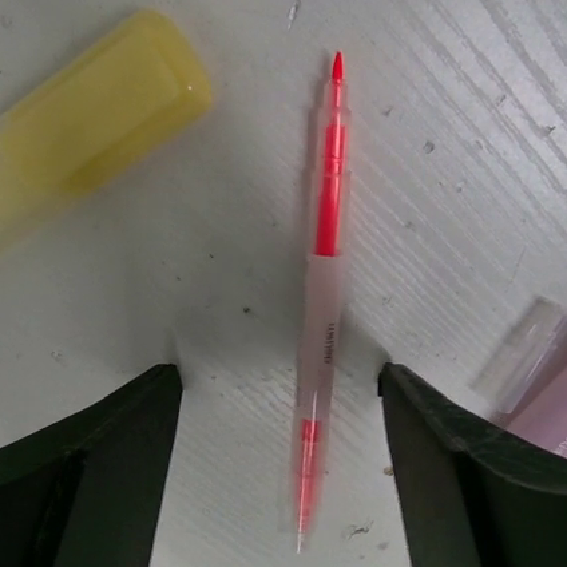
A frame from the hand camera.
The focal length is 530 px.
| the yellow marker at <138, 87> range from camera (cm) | 10.8 |
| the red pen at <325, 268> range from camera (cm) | 13.8 |
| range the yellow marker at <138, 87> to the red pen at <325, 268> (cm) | 6.1 |
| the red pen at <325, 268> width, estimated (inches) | 0.4 |
